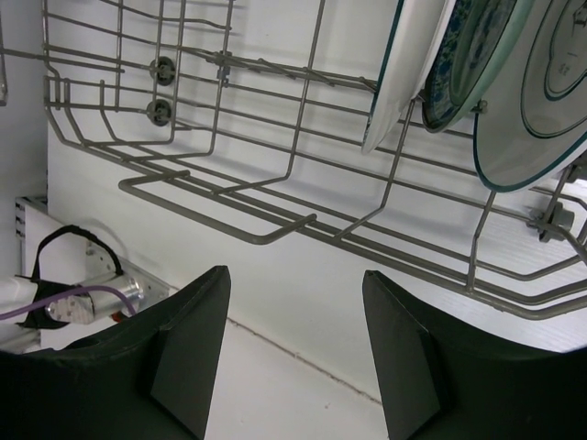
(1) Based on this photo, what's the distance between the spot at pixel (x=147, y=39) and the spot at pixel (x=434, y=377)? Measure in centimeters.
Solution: 55.6 centimeters
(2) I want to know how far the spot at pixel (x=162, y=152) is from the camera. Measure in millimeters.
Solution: 511 millimeters
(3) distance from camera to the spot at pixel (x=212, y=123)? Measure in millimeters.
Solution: 461 millimeters
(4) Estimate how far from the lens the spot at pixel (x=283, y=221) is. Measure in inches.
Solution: 10.4 inches
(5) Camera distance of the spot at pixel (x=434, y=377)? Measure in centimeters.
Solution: 7.0 centimeters
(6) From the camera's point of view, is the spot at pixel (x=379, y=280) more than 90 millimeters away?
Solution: Yep
